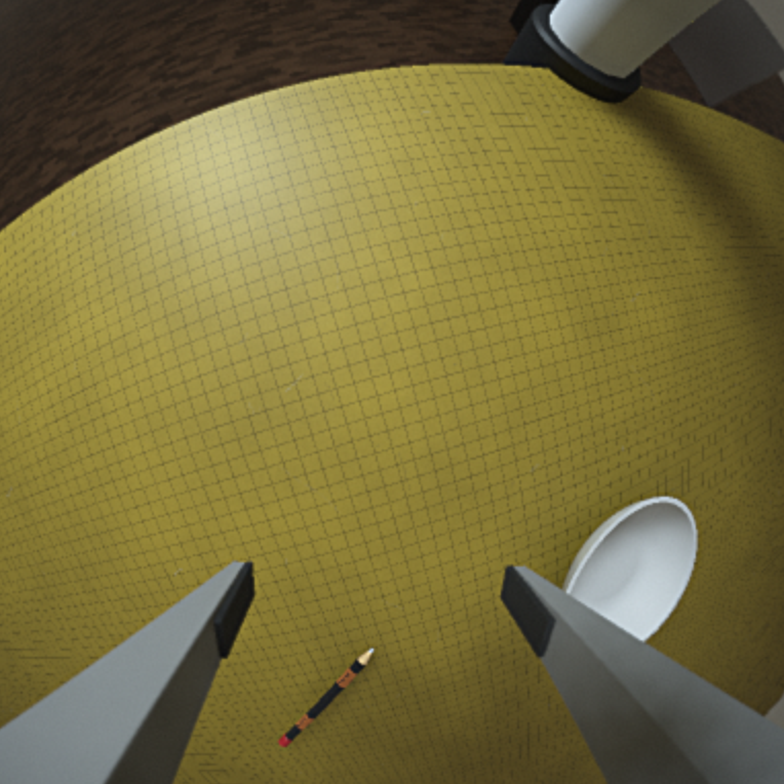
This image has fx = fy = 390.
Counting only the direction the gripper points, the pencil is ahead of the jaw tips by 0.08 metres.
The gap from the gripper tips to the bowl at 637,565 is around 0.21 metres.
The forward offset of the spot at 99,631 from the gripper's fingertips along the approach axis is 0.08 metres.
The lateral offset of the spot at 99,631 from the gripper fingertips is 0.18 metres left.
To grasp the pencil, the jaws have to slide left.
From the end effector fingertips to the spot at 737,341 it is 0.32 metres.
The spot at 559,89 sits 0.15 metres from the camera.
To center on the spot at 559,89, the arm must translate right.
